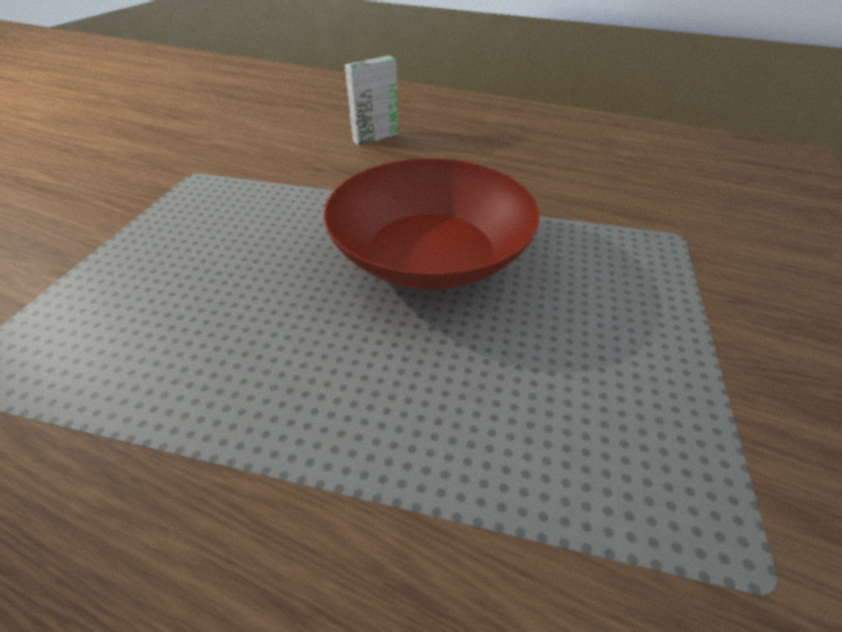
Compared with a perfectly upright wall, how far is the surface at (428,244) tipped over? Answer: ~90°
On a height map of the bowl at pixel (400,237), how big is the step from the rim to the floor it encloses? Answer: ~30mm
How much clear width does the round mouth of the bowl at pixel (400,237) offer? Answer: ~124mm
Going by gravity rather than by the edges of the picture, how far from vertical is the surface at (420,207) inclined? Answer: ~51°
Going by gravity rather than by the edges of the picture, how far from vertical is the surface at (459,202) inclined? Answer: ~47°
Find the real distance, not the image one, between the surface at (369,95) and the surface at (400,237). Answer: ~165mm
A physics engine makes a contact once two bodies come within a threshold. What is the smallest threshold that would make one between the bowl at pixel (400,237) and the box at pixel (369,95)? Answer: ~109mm
